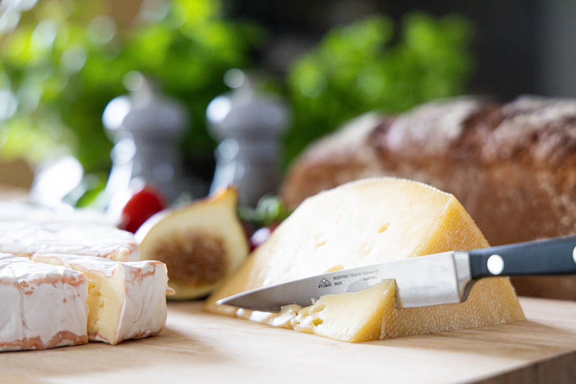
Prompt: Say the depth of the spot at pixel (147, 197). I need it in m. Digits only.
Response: 0.508

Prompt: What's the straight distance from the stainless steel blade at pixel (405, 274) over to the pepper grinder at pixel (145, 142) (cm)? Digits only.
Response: 32.9

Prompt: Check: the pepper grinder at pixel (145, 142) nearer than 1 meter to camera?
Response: yes

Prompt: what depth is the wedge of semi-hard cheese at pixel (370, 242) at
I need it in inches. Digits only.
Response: 14.7

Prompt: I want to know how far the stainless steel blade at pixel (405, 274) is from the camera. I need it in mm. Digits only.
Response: 348

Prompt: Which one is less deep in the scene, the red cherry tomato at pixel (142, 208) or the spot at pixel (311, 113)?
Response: red cherry tomato at pixel (142, 208)

